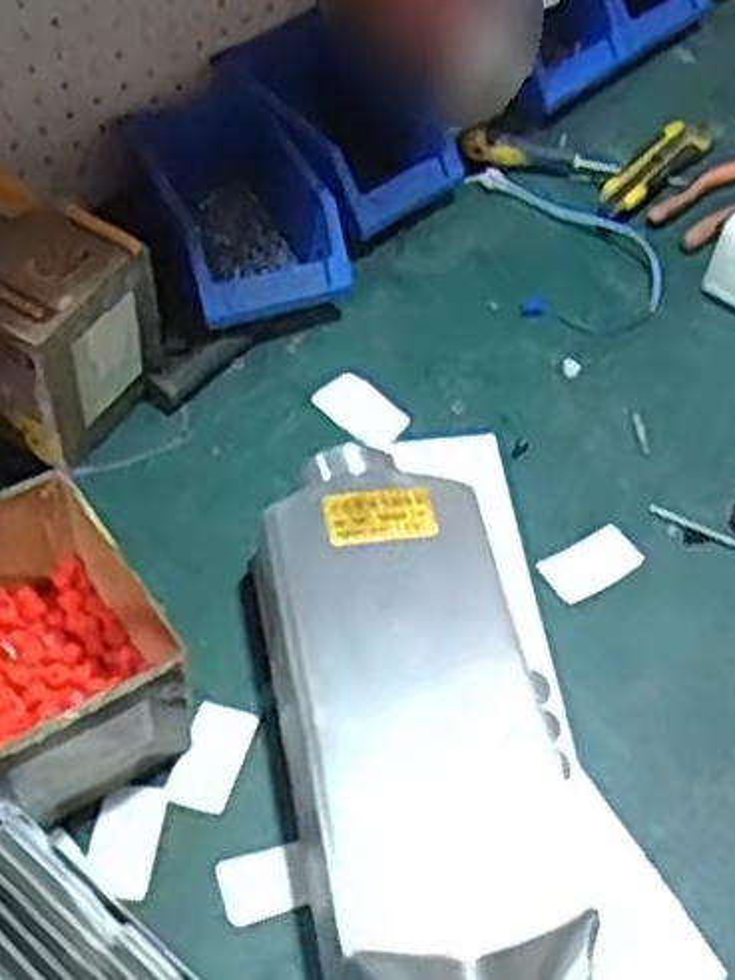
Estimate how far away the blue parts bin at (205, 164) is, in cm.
98.0
